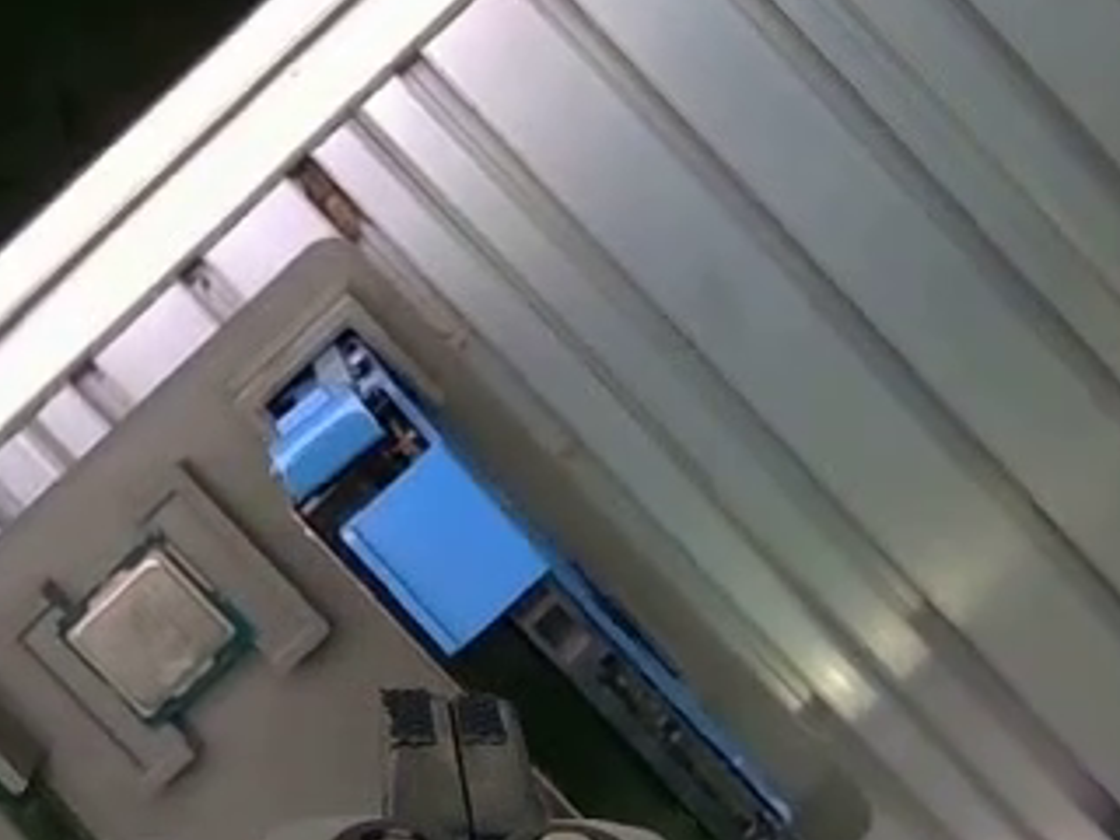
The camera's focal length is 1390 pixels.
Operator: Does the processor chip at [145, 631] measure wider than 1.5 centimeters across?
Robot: yep
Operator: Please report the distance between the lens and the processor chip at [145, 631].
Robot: ~34.8 centimeters
